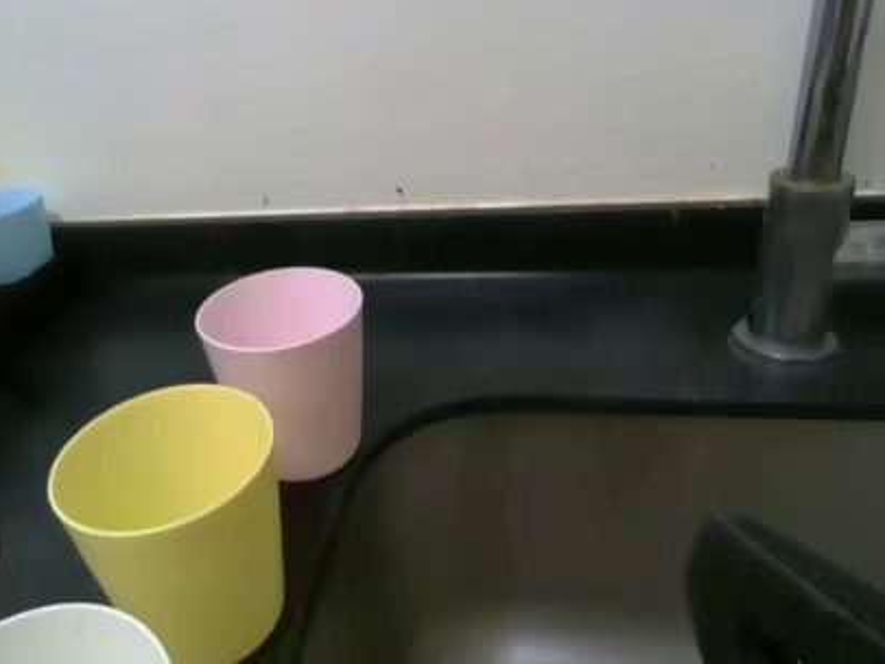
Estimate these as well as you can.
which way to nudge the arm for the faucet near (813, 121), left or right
right
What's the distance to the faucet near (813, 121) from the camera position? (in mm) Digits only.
337
